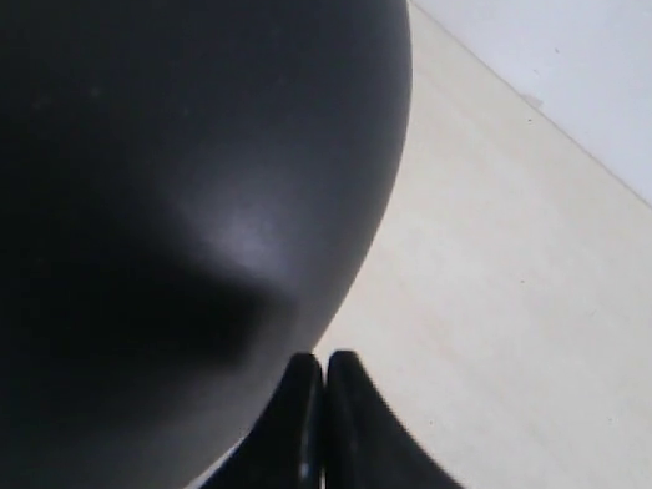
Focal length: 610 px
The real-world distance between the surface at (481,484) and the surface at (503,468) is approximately 21 mm.
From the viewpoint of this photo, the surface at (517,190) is 569 mm away.
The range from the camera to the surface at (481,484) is 462 mm.
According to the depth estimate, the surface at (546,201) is 570 mm from the camera.
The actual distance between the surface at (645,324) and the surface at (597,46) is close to 240 mm.
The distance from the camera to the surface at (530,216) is 560 mm.
